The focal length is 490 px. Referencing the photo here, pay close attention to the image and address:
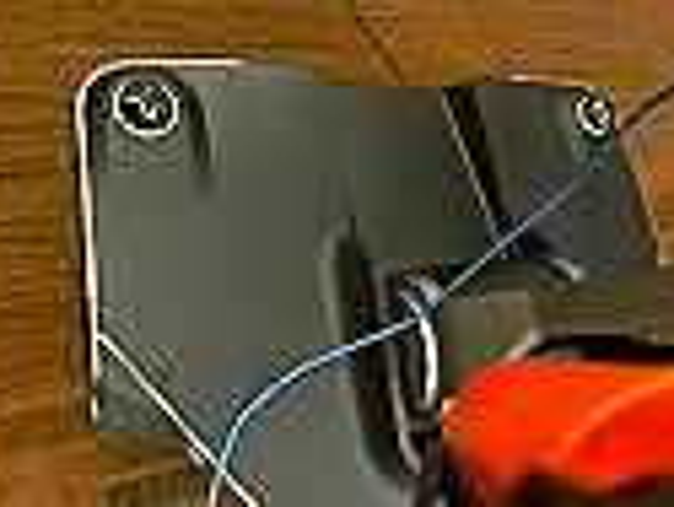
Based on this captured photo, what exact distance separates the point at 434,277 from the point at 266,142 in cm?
20.9

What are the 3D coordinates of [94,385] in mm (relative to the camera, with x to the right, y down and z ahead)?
(-185, 102, 392)

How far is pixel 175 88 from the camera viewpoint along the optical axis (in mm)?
458

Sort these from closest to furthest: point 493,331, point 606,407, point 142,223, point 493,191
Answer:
point 606,407 < point 493,331 < point 142,223 < point 493,191

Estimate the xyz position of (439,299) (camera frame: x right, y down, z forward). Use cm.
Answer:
(7.8, 3.5, 36.7)

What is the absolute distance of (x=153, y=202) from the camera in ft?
1.424

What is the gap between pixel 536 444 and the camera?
0.353ft

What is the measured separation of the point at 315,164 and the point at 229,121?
3.54 inches

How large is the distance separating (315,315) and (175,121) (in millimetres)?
214

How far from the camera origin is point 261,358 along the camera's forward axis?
16.34 inches

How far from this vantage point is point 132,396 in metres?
0.392

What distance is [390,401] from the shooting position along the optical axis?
401 mm

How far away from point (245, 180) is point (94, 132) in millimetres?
129

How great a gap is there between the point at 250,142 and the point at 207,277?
0.138 m

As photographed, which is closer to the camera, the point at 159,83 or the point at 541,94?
the point at 159,83

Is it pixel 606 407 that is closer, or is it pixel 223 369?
pixel 606 407

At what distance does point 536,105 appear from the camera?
0.608 metres

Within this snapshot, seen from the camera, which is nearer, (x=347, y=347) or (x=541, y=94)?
(x=347, y=347)

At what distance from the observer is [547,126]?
60.3cm

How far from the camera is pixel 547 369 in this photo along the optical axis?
0.435ft

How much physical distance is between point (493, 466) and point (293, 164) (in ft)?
1.298

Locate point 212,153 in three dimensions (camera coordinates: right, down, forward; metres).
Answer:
(-0.113, -0.092, 0.460)

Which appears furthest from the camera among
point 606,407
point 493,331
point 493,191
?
point 493,191
